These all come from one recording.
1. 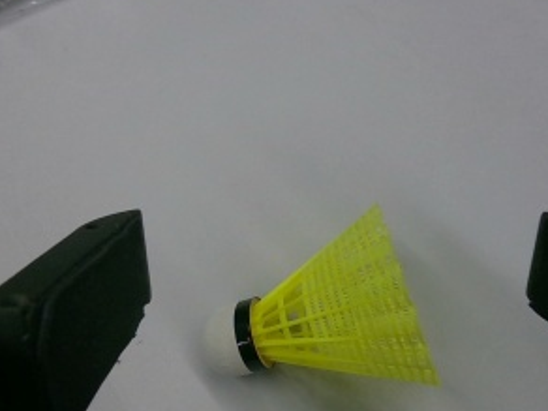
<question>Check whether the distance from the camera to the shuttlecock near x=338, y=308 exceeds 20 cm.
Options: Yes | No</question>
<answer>No</answer>
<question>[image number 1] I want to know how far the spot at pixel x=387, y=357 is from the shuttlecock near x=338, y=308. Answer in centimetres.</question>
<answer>2.0 cm</answer>
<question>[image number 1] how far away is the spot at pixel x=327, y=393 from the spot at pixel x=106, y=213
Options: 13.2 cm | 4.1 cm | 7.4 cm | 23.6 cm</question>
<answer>13.2 cm</answer>
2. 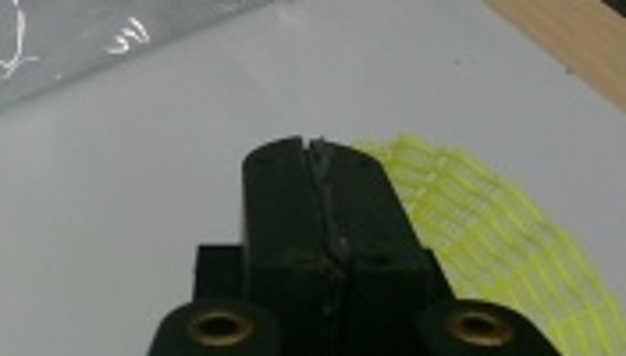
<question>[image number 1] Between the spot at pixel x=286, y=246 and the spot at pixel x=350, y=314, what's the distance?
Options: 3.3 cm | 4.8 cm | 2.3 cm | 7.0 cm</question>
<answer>7.0 cm</answer>
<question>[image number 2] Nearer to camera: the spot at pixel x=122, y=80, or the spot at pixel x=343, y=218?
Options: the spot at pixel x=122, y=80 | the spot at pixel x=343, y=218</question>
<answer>the spot at pixel x=343, y=218</answer>
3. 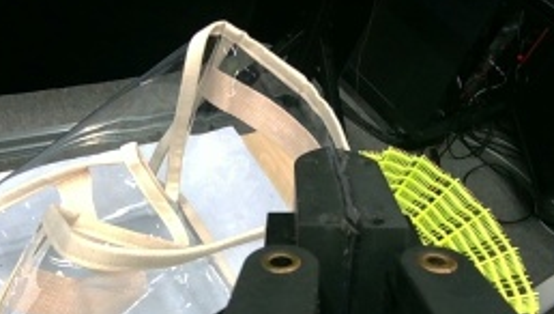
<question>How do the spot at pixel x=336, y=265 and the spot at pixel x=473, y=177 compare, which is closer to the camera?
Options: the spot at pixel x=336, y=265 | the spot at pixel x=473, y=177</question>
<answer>the spot at pixel x=336, y=265</answer>
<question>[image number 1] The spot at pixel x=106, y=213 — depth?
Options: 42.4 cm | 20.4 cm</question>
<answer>20.4 cm</answer>
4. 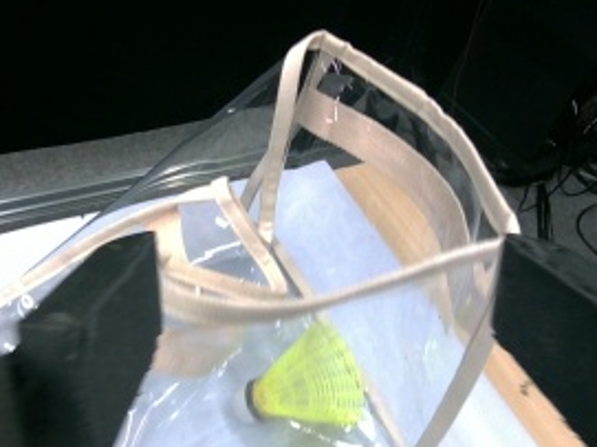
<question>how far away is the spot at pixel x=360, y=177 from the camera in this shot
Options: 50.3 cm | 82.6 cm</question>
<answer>50.3 cm</answer>
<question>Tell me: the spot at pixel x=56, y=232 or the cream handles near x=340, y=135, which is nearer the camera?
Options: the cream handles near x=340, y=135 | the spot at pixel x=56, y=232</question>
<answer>the cream handles near x=340, y=135</answer>
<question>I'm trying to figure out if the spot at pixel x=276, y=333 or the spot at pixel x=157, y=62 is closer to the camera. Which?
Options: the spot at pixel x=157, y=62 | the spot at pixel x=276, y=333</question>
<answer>the spot at pixel x=276, y=333</answer>
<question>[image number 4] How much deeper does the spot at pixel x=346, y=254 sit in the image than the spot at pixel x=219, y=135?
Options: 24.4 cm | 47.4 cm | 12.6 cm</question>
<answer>12.6 cm</answer>
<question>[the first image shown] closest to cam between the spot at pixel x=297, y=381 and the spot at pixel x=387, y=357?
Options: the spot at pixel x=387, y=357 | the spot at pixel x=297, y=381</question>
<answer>the spot at pixel x=387, y=357</answer>
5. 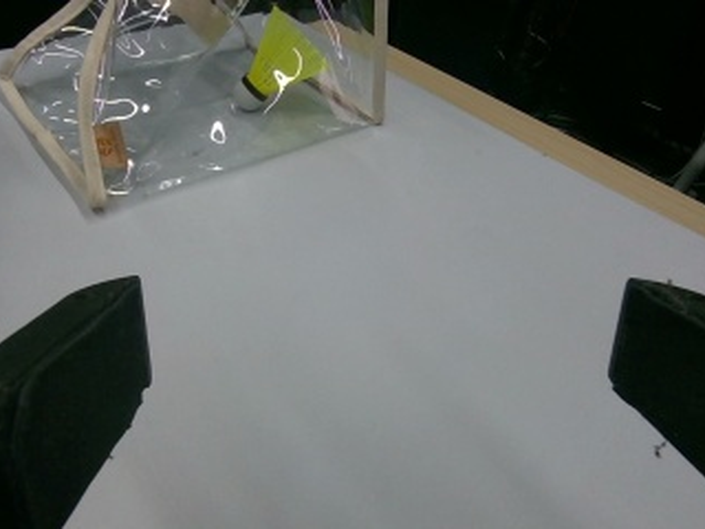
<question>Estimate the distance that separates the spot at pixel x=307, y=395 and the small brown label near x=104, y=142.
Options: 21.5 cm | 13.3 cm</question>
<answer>21.5 cm</answer>
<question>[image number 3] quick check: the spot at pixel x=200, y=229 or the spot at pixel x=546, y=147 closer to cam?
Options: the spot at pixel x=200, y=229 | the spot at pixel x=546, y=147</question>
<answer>the spot at pixel x=200, y=229</answer>
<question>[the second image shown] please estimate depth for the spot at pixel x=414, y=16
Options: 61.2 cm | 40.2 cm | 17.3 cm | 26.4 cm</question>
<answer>40.2 cm</answer>
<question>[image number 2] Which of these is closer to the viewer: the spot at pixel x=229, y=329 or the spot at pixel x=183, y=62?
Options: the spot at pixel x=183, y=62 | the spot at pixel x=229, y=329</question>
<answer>the spot at pixel x=229, y=329</answer>
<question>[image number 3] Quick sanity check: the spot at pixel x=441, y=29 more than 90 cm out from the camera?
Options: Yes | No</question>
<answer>Yes</answer>
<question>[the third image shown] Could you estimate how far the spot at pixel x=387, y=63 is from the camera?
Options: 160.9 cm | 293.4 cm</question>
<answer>160.9 cm</answer>
